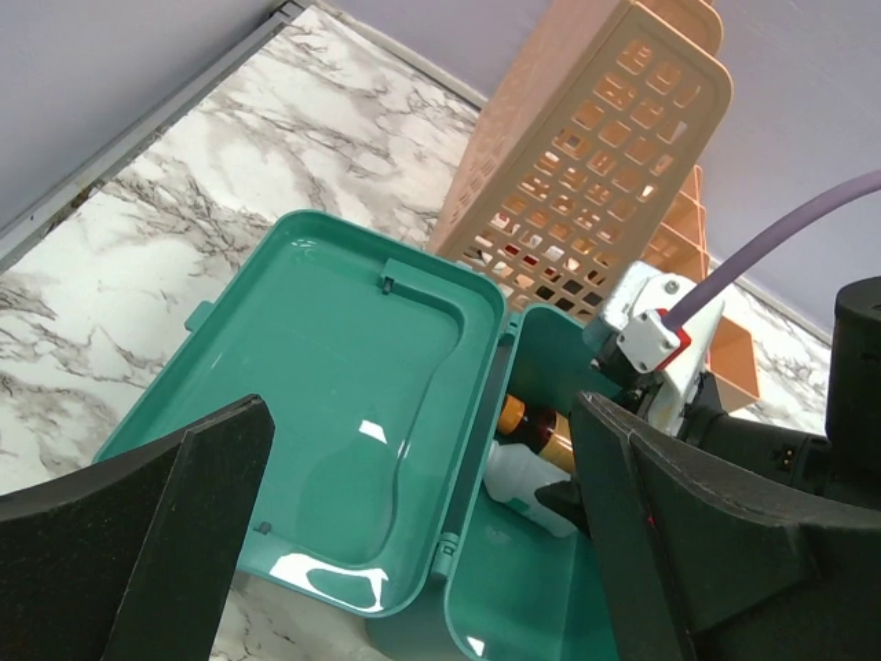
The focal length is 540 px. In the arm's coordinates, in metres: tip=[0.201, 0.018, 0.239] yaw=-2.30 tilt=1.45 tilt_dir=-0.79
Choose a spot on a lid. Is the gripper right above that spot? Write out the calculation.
Lid: at (331, 400)
Going straight down, the gripper lands at: (304, 520)
Gap right in the image ≈ 0.007 m
Gap up in the image ≈ 0.067 m
Image right, in the arm's axes = (cos(yaw), sin(yaw)) = (cos(-2.30), sin(-2.30)) = (-0.666, -0.746)
Image up, in the arm's axes = (-sin(yaw), cos(yaw)) = (0.746, -0.666)
Move = gap right × image right + gap up × image up = 0.007 × (-0.666, -0.746) + 0.067 × (0.746, -0.666) = (0.045, -0.050) m
Target = tip + move = (0.201, 0.018) + (0.045, -0.050) = (0.246, -0.032) m
Length of the move = √(0.045² + (-0.050)²) = 0.067 m
Lined up (within 0.02 m)? 0.067 ≥ 0.02, so no
